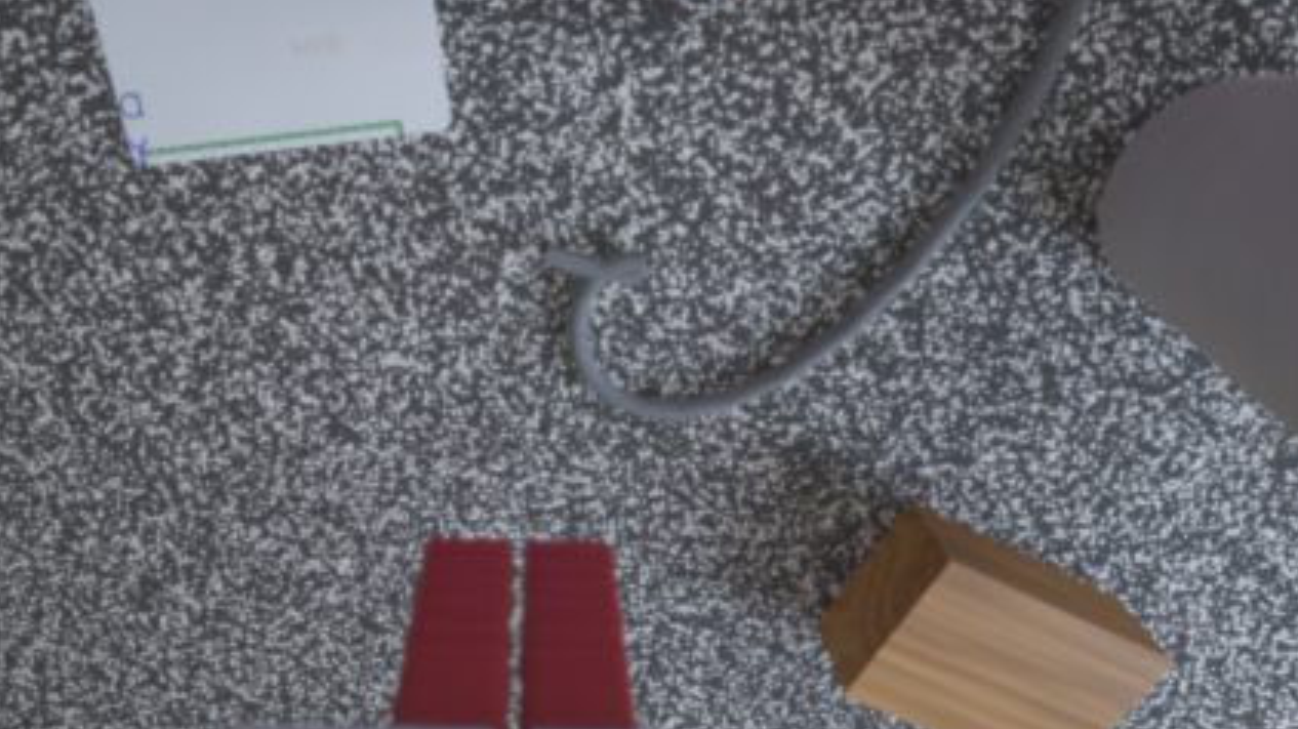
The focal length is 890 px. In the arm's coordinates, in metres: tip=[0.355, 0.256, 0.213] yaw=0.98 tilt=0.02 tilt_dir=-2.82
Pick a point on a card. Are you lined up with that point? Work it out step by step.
Card: pixel (272, 35)
Spot straight below the gripper: (537, 228)
Gap right in the picture ≈ -0.069 m
Gap up in the picture ≈ 0.049 m
Picture right, in the arm's axes = (cos(yaw), sin(yaw)) = (cos(0.98), sin(0.98)) = (0.557, 0.830)
Picture up, in the arm's axes = (-sin(yaw), cos(yaw)) = (-0.830, 0.557)
Move = gap right × picture right + gap up × picture up = -0.069 × (0.557, 0.830) + 0.049 × (-0.830, 0.557) = (-0.079, -0.030) m
Target = tip + move = (0.355, 0.256) + (-0.079, -0.030) = (0.276, 0.226) m
Length of the move = √((-0.079)² + (-0.030)²) = 0.085 m
Lined up (within 0.02 m)? 0.085 ≥ 0.02, so no
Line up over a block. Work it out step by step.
Block: pixel (988, 647)
Spot straight below the gripper: (537, 228)
Gap right in the picture ≈ 0.131 m
Gap up in the picture ≈ -0.111 m
Picture right, in the arm's axes = (cos(yaw), sin(yaw)) = (cos(0.98), sin(0.98)) = (0.557, 0.830)
Picture up, in the arm's axes = (-sin(yaw), cos(yaw)) = (-0.830, 0.557)
Move = gap right × picture right + gap up × picture up = 0.131 × (0.557, 0.830) + (-0.111) × (-0.830, 0.557) = (0.165, 0.047) m
Target = tip + move = (0.355, 0.256) + (0.165, 0.047) = (0.520, 0.303) m
Length of the move = √(0.165² + 0.047²) = 0.172 m
Lined up already (within 0.02 m)? 0.172 ≥ 0.02, so no
